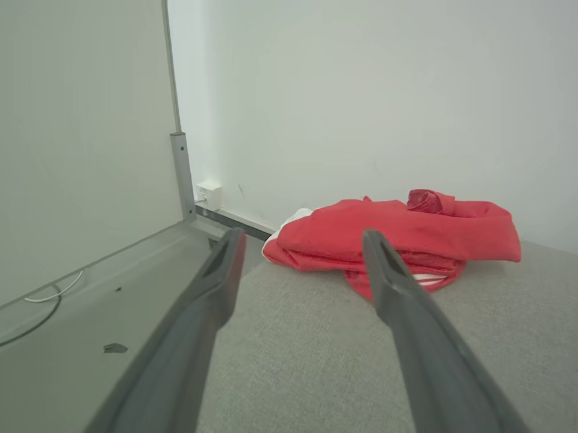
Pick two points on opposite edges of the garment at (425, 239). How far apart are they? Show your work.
True span ≈ 29.8 cm
Endpoints: (270, 262), (515, 227)
Span in the image = √((515 - 270)² + (262 - 227)²) = 247 px
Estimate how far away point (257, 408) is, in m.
0.233
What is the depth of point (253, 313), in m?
0.317
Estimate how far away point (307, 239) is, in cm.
35.6
